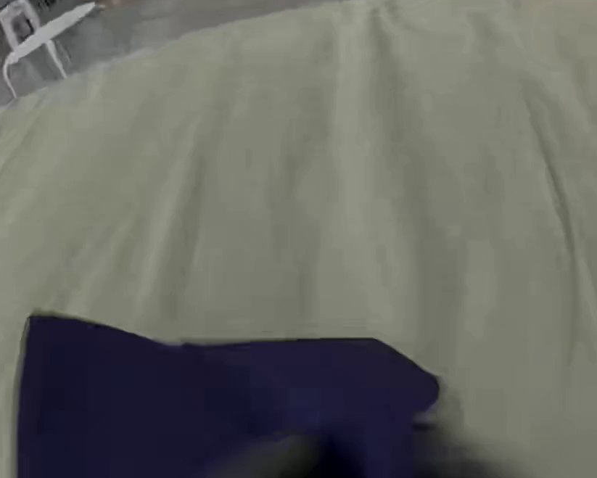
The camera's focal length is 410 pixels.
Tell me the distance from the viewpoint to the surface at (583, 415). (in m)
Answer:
About 0.096 metres.
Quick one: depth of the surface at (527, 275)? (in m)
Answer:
About 0.132 metres.
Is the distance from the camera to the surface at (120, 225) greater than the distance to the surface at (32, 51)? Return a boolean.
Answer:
False
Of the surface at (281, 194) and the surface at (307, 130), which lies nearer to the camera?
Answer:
The surface at (281, 194).
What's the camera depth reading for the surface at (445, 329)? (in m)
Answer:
About 0.129 metres.
